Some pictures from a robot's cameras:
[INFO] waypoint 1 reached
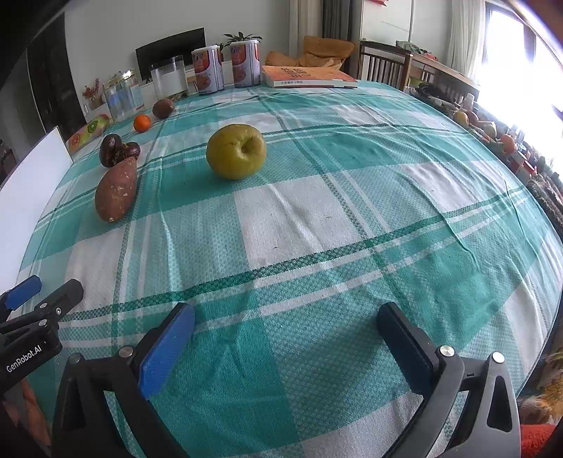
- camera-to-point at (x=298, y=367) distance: 93 mm.
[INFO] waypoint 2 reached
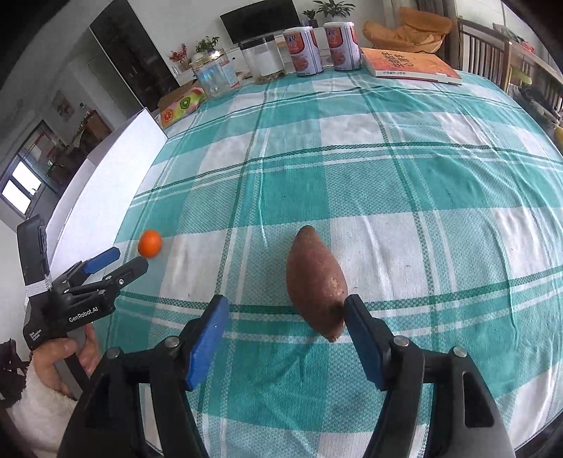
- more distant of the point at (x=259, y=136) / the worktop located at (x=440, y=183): The point at (x=259, y=136).
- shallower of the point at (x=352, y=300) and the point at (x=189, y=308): The point at (x=352, y=300).
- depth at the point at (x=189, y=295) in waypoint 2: 189 mm.
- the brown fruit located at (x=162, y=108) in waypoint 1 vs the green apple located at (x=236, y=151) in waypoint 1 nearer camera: The green apple.
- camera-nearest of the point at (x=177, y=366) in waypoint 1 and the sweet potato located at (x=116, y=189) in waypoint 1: The point at (x=177, y=366) in waypoint 1.
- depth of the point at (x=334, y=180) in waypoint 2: 207 mm.
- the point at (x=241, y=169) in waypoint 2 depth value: 253 mm.
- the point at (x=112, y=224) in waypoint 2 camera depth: 283 mm.
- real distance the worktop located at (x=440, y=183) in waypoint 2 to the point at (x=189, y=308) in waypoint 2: 271 mm.
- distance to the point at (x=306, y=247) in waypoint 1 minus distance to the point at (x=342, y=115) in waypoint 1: -136 mm.
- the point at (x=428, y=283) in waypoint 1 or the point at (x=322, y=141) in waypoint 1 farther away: The point at (x=322, y=141) in waypoint 1.
